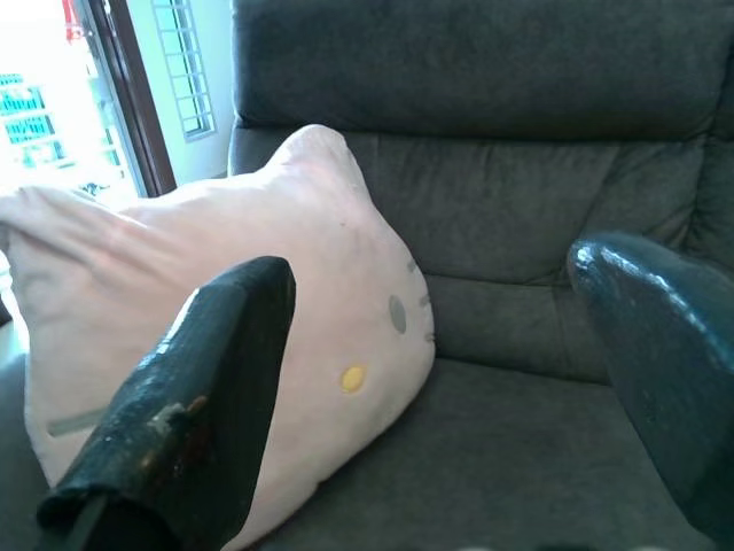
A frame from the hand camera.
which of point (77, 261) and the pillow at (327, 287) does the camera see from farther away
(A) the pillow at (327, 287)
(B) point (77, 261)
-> (A)
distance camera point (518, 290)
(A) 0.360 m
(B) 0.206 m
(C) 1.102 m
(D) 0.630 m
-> (D)
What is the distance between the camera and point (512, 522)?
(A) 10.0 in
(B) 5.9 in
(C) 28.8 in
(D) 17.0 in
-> (D)
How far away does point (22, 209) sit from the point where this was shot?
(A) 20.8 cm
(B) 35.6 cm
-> (B)
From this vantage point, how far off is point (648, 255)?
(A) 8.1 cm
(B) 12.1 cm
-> (A)
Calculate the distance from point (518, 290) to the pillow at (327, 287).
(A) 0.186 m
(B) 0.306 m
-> (B)
